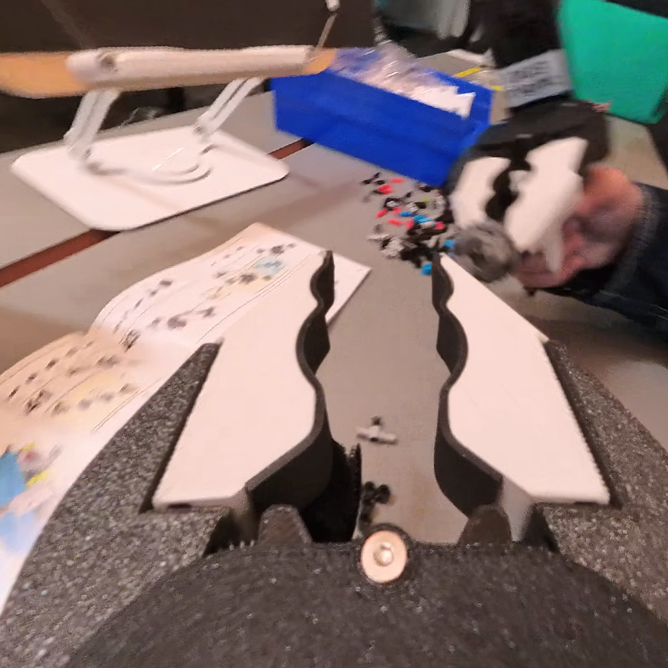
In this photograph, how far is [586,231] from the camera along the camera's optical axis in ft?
0.868

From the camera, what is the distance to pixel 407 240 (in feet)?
1.353

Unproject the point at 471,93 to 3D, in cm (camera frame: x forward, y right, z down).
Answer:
(58.5, 22.4, -38.8)

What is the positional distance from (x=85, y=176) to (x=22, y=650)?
457 mm

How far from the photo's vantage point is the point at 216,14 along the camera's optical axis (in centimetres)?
31.7

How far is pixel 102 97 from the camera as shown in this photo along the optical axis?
32.8 centimetres

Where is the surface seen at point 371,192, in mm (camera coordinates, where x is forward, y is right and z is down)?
(489, 51, -181)

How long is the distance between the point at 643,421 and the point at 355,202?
1.167ft

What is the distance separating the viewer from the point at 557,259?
204mm

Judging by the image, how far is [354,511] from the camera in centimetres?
22.2

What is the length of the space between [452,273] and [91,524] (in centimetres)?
9.5

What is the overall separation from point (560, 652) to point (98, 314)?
1.053ft

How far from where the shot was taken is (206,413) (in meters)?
0.081

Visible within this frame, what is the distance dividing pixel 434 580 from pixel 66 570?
48 millimetres

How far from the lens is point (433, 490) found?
237mm

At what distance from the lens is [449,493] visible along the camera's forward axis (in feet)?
0.259

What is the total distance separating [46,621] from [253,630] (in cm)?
2.7

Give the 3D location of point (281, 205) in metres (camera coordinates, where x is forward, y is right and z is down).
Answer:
(0.437, -0.053, -0.142)
